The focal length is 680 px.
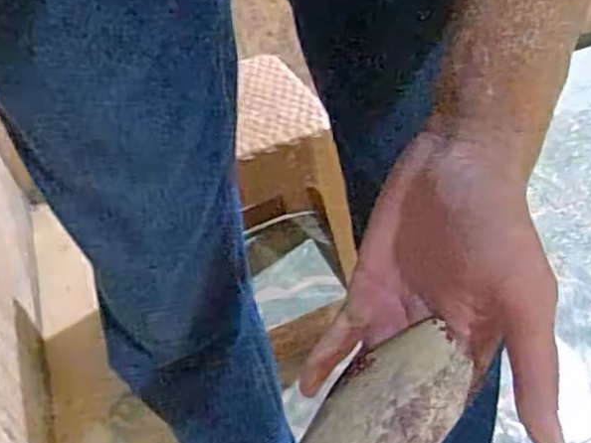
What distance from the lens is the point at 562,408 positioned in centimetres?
95.4

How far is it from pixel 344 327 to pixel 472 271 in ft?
0.26

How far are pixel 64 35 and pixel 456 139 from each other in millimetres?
292

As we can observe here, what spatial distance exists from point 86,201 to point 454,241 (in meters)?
0.30

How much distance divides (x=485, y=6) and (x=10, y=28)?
306 mm

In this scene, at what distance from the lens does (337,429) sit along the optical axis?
0.909 ft

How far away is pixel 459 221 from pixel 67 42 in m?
0.31

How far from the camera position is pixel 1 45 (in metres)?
0.47

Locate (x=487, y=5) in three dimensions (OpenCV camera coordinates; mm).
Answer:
(82, -90, 286)

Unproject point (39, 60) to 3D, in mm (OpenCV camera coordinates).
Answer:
(-153, -96, 467)

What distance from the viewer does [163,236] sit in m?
0.50

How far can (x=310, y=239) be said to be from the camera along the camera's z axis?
1.29 m

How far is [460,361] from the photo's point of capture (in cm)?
26.3

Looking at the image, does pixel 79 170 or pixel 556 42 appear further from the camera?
pixel 79 170

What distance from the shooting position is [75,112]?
1.549 ft

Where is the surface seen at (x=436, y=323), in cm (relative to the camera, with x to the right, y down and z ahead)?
(5.9, 4.3, 27.4)

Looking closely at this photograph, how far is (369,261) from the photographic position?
1.000 feet

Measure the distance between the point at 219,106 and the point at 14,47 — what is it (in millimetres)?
126

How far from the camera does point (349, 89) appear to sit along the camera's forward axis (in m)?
0.49
